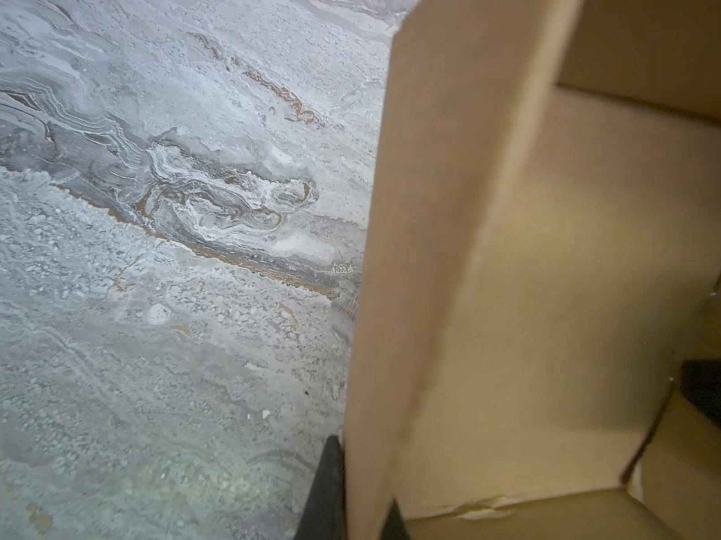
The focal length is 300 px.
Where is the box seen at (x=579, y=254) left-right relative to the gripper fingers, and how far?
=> Taken left-right from the claw, the box seen at (x=579, y=254) is located 9.2 centimeters right.
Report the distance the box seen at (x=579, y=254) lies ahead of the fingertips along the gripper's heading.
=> Along where the gripper points, the separation between its tips and the box seen at (x=579, y=254) is 5.0 centimeters.
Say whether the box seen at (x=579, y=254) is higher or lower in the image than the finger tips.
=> The box seen at (x=579, y=254) is higher in the image.
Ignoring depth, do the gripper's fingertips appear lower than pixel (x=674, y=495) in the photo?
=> No.
